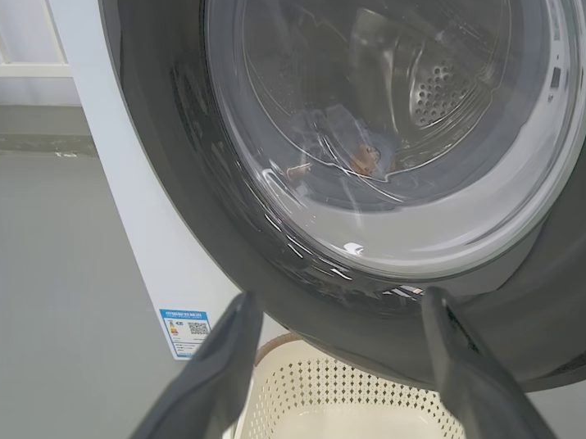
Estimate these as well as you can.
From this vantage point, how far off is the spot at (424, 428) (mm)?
~524 mm
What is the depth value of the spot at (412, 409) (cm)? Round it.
~54 cm
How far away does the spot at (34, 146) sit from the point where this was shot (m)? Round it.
~1.12 m
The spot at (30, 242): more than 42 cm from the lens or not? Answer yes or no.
Yes
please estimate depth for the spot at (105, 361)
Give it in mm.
~670 mm
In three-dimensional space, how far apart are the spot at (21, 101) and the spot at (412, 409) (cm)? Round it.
~121 cm
